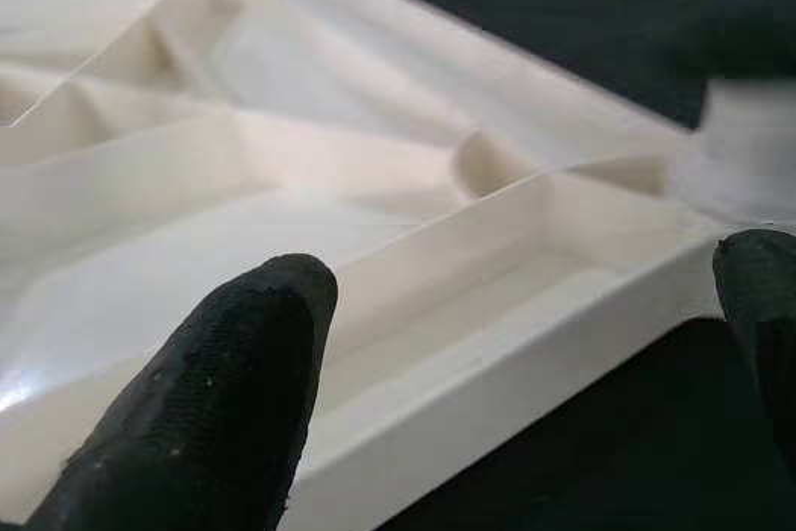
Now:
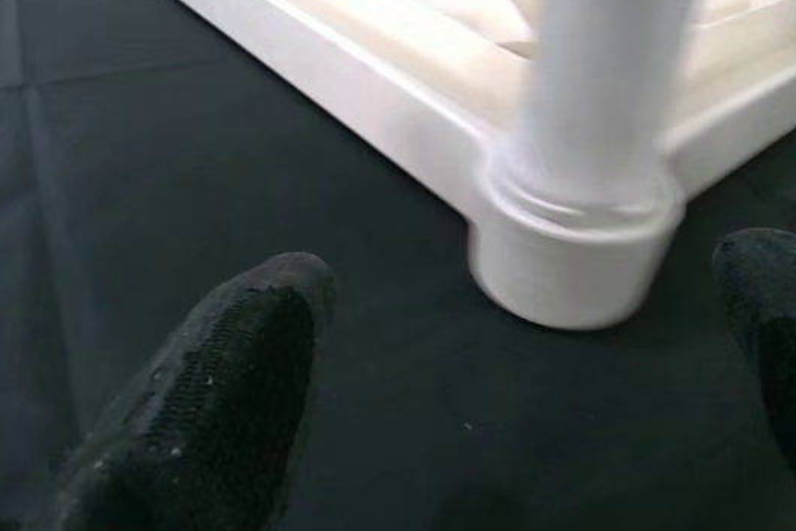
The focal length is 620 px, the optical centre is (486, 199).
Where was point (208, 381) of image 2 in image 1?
on the gripper
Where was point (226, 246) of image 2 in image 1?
out of view
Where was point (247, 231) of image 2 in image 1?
out of view
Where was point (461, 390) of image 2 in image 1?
out of view
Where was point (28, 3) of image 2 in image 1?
out of view
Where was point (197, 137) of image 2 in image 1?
out of view
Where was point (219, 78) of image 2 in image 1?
out of view
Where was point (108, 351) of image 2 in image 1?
out of view
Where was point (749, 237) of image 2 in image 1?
on the gripper
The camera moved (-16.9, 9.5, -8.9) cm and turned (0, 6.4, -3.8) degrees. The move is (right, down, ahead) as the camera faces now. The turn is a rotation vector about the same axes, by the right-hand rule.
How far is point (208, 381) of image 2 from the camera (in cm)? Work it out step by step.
Same point in image 1: it moves with the camera, so can't triangulate
Depth by eye: about 6.5 cm
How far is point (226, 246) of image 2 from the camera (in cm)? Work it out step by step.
Same point in image 1: out of view, so can't triangulate
Depth by eye: about 18.8 cm
